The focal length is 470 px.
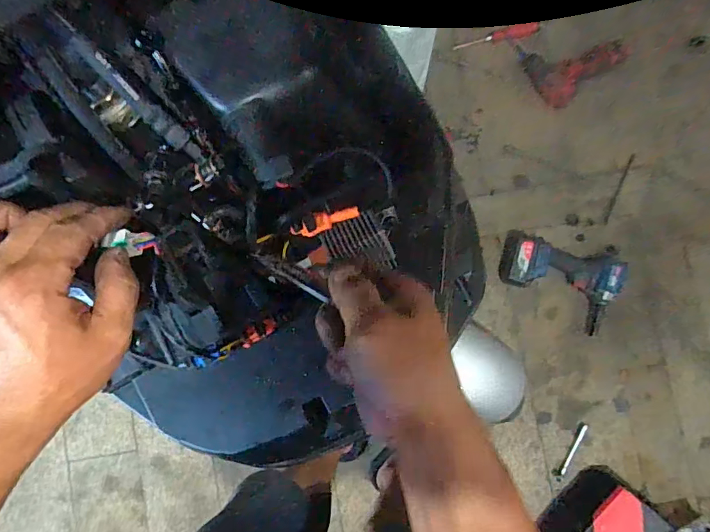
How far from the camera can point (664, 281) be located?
103.2 cm

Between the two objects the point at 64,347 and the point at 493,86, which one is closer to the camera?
the point at 64,347

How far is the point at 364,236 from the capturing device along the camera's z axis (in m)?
0.322

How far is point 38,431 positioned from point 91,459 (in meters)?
1.150

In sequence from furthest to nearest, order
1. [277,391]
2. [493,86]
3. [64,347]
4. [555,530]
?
[493,86] > [555,530] > [277,391] > [64,347]

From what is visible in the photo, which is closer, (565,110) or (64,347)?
(64,347)

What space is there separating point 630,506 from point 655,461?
13.8 centimetres

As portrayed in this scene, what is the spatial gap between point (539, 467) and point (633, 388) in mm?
293

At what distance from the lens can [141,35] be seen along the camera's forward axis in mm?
263

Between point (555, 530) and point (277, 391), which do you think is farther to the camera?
point (555, 530)

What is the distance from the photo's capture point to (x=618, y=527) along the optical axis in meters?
0.949

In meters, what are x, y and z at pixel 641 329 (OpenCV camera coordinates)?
(0.657, 0.146, 1.076)

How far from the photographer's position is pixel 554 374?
1.032 meters

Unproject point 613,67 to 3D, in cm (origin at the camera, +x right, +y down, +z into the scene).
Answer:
(56.9, -43.8, 103.3)

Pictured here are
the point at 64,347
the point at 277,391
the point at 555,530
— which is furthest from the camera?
the point at 555,530

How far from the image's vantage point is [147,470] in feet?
3.796

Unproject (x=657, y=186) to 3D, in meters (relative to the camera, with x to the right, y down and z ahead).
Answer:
(0.646, -0.170, 0.999)

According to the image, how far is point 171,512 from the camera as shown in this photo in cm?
114.4

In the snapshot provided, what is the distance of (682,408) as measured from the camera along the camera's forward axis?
1004 millimetres

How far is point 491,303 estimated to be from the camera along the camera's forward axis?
1098 mm

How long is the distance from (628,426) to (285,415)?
3.140ft

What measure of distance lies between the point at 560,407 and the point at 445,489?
2.972 feet

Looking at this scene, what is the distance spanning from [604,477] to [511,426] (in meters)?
0.205
